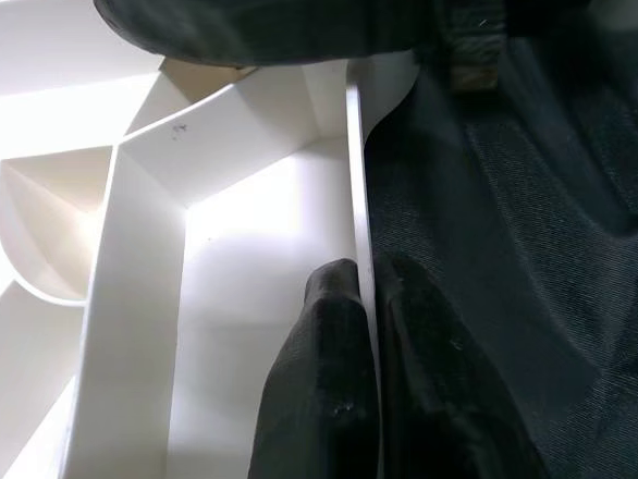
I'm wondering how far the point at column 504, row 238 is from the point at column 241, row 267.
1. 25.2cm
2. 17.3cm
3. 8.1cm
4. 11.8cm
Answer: 3.
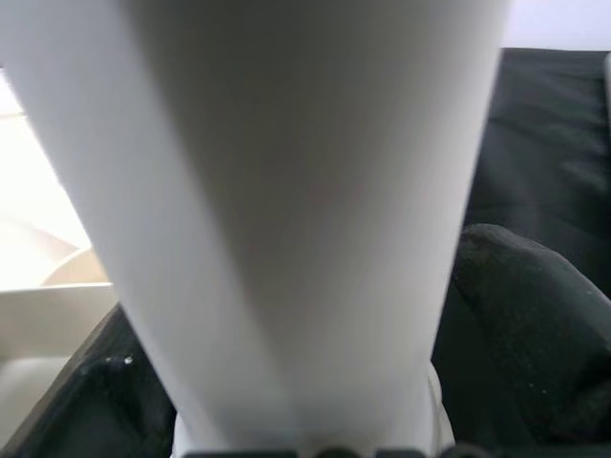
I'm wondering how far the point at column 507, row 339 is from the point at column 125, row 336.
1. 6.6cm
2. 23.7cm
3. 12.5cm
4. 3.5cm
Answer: 1.
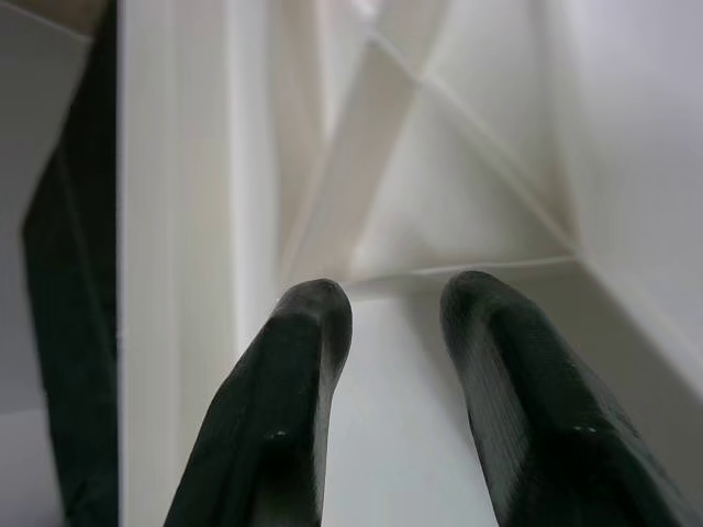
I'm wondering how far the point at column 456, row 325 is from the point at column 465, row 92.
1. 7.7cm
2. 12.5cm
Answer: 1.
